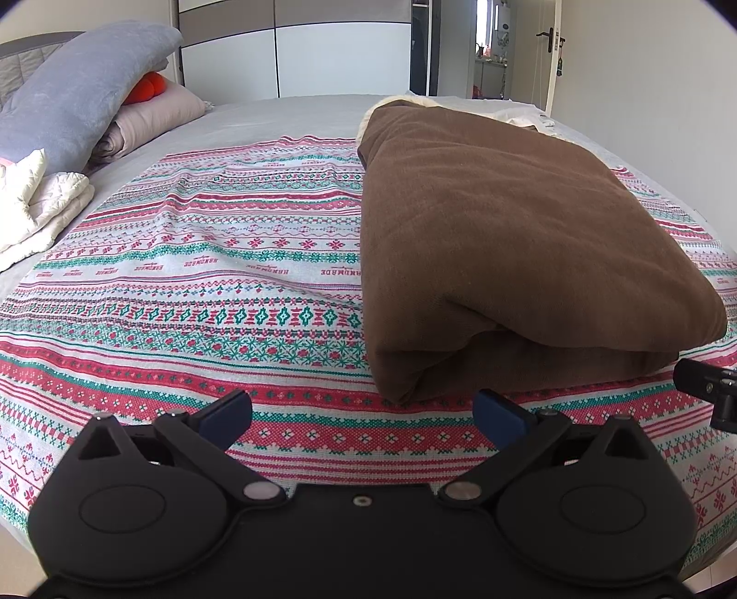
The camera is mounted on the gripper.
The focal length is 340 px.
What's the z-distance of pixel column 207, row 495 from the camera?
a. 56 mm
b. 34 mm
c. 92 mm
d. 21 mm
a
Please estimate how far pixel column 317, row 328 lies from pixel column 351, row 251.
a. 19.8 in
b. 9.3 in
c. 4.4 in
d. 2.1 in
c
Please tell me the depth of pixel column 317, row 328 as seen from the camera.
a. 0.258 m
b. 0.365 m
a
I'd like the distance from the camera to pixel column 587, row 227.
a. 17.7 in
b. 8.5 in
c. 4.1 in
b
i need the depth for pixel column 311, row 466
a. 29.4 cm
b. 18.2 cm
b
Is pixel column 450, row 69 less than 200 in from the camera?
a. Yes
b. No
a
